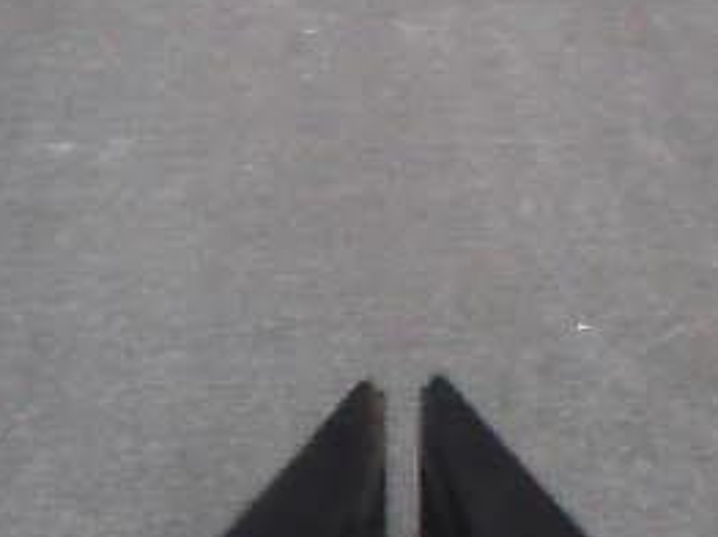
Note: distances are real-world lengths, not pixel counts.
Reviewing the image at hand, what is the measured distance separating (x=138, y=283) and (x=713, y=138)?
0.18m

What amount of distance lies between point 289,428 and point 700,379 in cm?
9.8

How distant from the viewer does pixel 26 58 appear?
0.41 metres

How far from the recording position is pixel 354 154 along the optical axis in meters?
0.37

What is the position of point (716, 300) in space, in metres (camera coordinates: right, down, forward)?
(0.092, 0.008, 0.322)

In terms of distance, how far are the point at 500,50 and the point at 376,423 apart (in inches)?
12.41

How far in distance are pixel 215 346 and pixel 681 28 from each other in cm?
22.1

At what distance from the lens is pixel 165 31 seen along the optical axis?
42.9 cm

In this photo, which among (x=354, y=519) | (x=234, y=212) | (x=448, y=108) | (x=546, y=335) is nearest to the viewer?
(x=354, y=519)

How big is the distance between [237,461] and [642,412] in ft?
0.31

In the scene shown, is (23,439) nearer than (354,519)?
No

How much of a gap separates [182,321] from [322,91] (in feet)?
0.37

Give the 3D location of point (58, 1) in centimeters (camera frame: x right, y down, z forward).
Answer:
(-10.9, -9.7, 44.6)

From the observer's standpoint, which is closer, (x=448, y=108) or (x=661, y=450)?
(x=661, y=450)

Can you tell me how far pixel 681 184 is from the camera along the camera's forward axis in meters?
0.36

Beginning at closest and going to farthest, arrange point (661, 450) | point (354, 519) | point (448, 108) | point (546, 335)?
point (354, 519) → point (661, 450) → point (546, 335) → point (448, 108)

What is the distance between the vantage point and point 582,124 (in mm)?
385

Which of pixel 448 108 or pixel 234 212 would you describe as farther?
pixel 448 108

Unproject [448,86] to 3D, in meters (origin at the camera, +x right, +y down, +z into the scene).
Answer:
(0.029, -0.059, 0.402)

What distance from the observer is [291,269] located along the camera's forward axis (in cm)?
33.0

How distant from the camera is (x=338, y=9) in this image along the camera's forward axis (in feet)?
1.45

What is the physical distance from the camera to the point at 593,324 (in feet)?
1.03

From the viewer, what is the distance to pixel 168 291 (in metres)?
0.32
